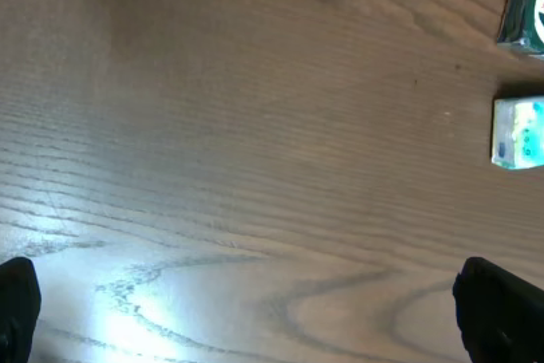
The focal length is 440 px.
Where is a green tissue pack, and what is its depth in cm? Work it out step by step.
Position in the image: (541, 123)
Edges: (543, 97), (543, 164)
Size in the image = 164 − 97 = 67 px
Physical size ≈ 5.2 cm
Depth = focal length × physical size ÷ size in the image = 440 × 5.2 ÷ 67 = 34.1 cm
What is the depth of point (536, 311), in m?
0.070
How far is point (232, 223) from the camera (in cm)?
29.9
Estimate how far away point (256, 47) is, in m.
0.286
